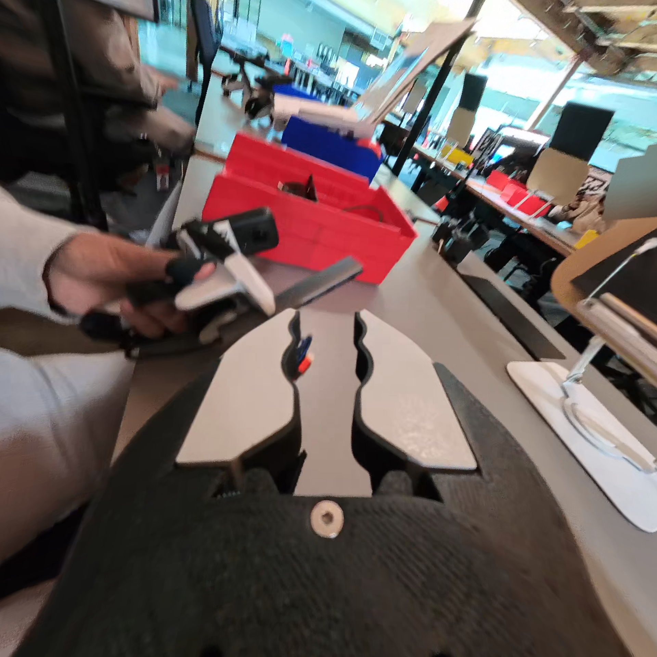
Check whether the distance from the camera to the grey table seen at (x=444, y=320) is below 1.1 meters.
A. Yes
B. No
A.
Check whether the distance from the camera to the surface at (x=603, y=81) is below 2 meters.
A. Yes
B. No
B.
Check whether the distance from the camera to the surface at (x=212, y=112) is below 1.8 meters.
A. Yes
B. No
A.
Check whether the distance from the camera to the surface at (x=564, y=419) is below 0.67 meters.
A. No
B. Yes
B.
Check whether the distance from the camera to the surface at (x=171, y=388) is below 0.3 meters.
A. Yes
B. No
A.
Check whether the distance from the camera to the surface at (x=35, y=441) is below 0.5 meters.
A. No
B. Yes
B.
